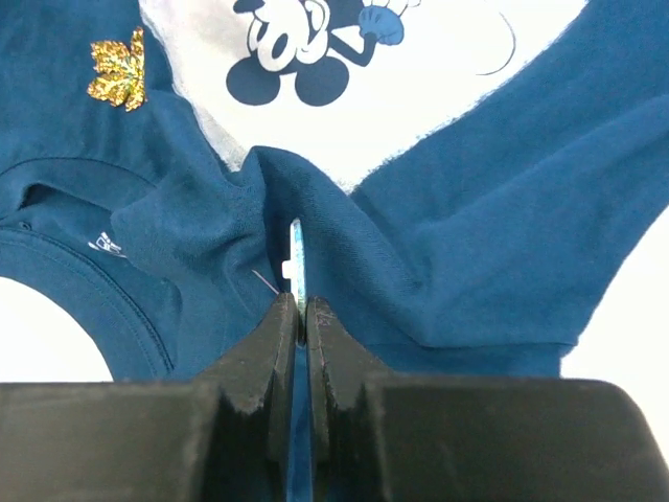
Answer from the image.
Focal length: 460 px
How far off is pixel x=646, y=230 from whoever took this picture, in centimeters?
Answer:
18.2 cm.
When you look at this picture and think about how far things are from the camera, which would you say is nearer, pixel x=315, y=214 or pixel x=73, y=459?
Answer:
Pixel x=73, y=459.
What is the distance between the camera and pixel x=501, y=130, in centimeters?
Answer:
19.7 cm.
